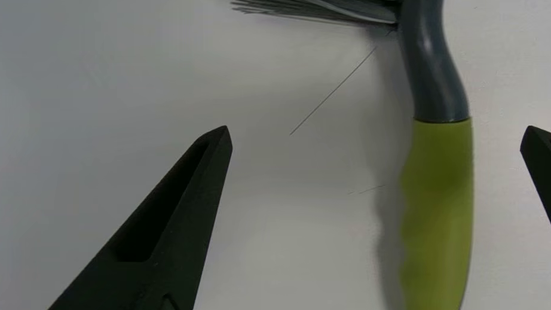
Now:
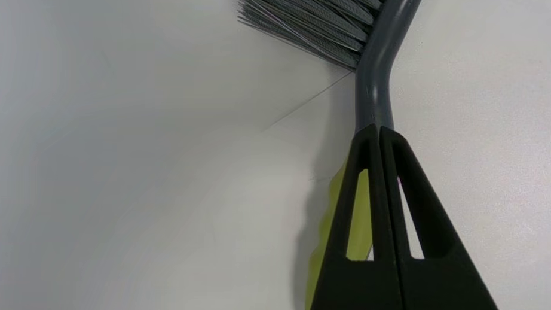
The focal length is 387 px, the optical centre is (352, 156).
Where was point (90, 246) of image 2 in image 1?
hidden
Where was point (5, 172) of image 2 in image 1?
out of view
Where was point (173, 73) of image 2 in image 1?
[165, 85]
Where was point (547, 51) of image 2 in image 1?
out of view
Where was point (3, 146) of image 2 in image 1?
out of view
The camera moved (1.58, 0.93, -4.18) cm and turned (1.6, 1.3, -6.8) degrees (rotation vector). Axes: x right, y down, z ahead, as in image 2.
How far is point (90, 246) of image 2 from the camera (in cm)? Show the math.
Same point in image 1: hidden, so can't triangulate
Estimated depth ≈ 22.8 cm
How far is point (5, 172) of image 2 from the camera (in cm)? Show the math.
Same point in image 1: out of view, so can't triangulate
Estimated depth ≈ 22.1 cm
